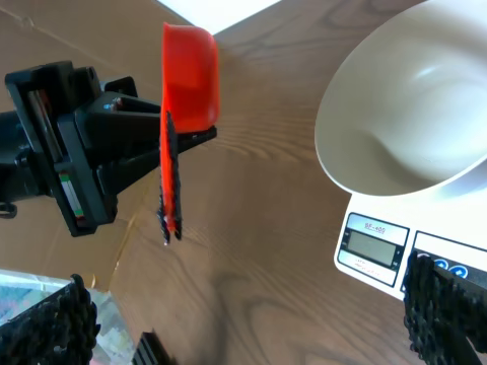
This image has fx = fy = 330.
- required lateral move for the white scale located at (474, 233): Right
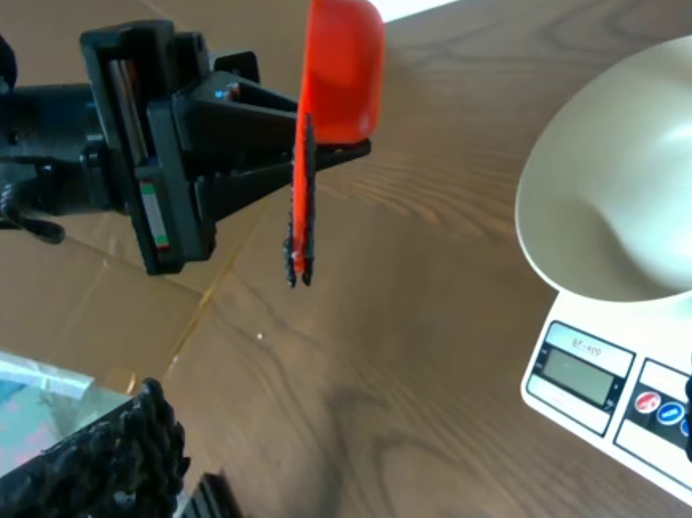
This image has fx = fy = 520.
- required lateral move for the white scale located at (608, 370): Right
